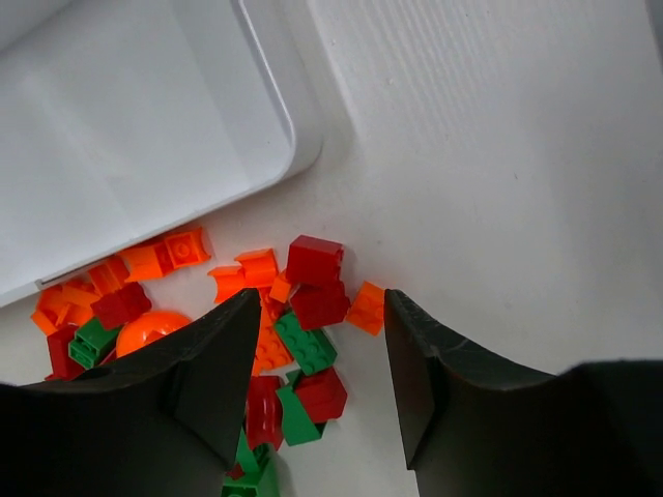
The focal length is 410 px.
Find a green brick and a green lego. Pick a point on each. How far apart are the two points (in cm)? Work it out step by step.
Green brick: pixel (300, 430), depth ≈ 19.6 cm
Green lego: pixel (312, 349), depth ≈ 18.5 cm
Gap across the image ≈ 4.2 cm
Depth gap = 19.6 − 18.5 = 1.1 cm
Distance = √(gap across the image² + depth gap²) = √(4.2² + 1.1²) = 4.3 cm
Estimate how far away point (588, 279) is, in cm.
15.9
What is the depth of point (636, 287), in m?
0.15
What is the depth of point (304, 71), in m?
0.16
